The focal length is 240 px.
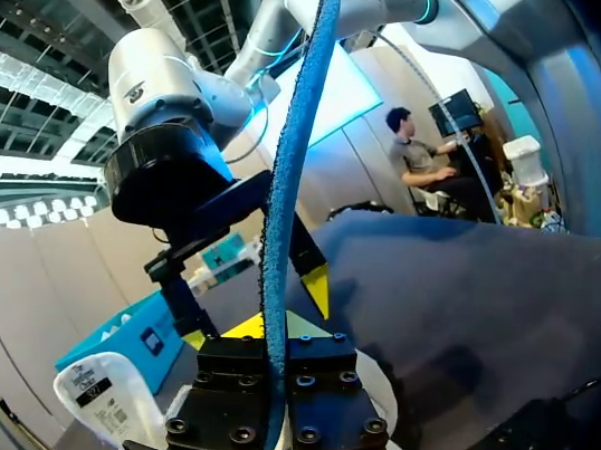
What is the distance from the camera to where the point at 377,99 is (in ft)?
4.813

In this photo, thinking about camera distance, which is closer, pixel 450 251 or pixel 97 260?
pixel 450 251

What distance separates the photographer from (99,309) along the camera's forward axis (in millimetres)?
1550

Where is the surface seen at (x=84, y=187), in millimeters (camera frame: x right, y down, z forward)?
(-5717, -1011, 4272)

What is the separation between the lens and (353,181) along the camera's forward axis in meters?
2.115

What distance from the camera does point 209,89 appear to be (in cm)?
24.3

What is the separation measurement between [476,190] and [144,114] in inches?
66.81

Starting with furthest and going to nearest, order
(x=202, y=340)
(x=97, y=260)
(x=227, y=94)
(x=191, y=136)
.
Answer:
(x=97, y=260) → (x=227, y=94) → (x=202, y=340) → (x=191, y=136)

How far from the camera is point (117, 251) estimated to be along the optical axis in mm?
1952

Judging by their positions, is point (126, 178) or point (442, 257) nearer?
point (126, 178)

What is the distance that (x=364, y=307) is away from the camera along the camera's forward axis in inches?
12.39

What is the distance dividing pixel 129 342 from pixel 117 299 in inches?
84.78

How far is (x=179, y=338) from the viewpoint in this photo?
1.585ft

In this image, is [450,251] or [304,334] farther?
[450,251]

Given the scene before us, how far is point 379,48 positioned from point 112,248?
3.635 m

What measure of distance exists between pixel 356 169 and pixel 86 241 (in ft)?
9.135

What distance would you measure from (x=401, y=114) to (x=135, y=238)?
2.946 meters

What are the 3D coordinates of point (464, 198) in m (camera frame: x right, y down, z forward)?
(1.128, -0.176, 1.331)

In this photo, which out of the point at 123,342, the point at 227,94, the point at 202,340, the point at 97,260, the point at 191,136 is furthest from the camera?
the point at 97,260

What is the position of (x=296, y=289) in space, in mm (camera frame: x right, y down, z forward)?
(-7, 142, 506)

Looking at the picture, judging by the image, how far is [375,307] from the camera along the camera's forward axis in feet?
0.986

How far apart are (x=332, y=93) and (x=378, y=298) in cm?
169.4

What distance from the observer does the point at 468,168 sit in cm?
145.7
